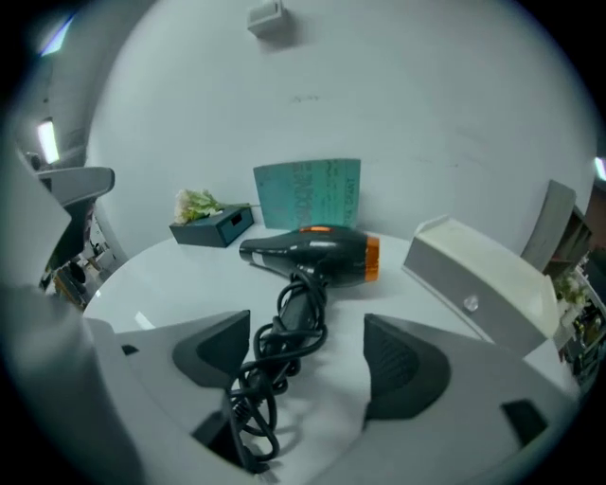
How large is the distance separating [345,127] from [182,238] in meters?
0.536

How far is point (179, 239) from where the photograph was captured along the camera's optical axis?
372 millimetres

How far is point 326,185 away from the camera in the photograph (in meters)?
0.285

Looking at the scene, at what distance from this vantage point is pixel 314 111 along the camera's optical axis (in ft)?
0.820

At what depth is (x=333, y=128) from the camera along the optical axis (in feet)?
0.863

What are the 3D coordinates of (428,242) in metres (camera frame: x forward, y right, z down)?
(0.168, 0.178, 0.000)

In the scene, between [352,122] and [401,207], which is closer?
[352,122]

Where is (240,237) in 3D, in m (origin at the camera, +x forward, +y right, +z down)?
(0.378, -0.180, -0.016)

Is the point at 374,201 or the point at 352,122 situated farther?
the point at 374,201

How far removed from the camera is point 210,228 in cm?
31.4

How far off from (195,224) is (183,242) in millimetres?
124

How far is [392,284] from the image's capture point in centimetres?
20.3

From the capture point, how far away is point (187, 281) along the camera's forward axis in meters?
0.244

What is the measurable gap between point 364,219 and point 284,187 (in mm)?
220

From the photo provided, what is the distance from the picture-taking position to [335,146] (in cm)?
28.4

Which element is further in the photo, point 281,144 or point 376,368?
point 281,144

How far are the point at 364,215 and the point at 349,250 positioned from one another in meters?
0.244

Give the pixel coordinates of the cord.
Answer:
[275, 369]
